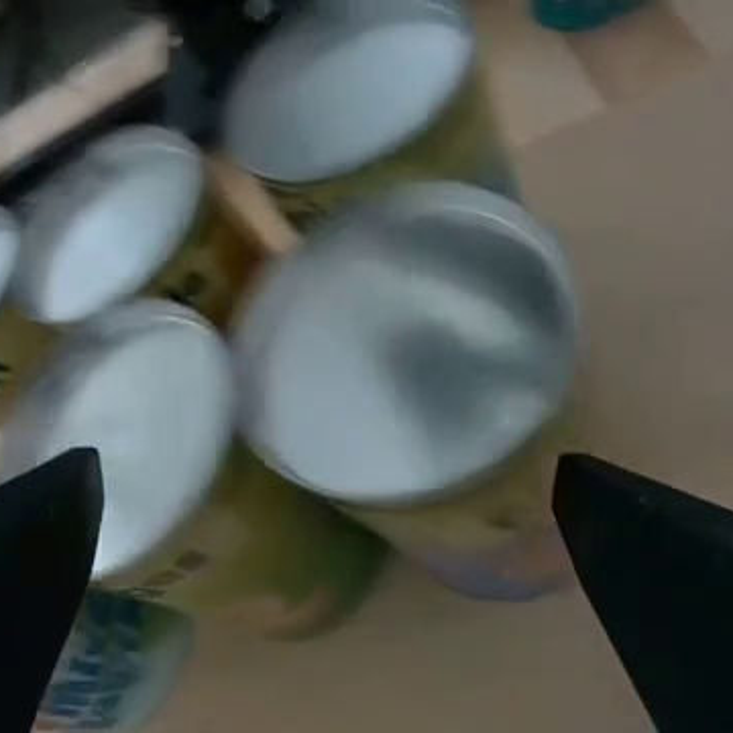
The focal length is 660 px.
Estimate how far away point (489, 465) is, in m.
0.107
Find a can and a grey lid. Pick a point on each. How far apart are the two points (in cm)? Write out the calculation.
Can: at (410, 324), depth ~ 12.2 cm
Grey lid: at (351, 80), depth ~ 16.4 cm
Offset across the image ~ 6.4 cm
Depth offset = 16.4 - 12.2 = 4.2 cm
Total distance = sqrt(offset across the image**2 + depth offset**2) = sqrt(6.4**2 + 4.2**2) = 7.7 cm
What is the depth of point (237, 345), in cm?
14.2
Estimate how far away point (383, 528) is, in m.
0.133
